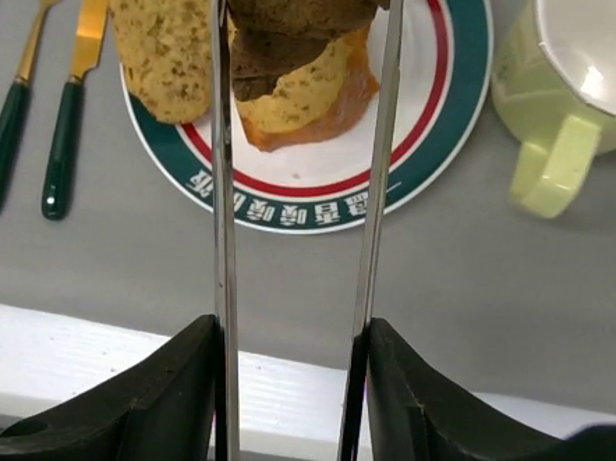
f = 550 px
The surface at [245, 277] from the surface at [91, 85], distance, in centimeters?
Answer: ~14.9 centimeters
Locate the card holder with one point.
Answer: Not in the image
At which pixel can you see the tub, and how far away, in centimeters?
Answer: Not found
